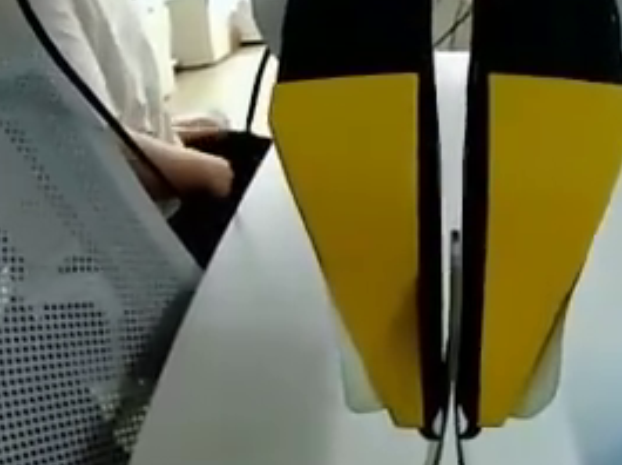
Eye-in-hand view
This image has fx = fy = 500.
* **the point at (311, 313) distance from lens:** 23 cm
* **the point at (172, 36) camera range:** 375 cm
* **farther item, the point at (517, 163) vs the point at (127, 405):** the point at (127, 405)
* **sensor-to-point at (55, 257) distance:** 20 cm
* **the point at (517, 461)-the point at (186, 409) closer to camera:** the point at (517, 461)
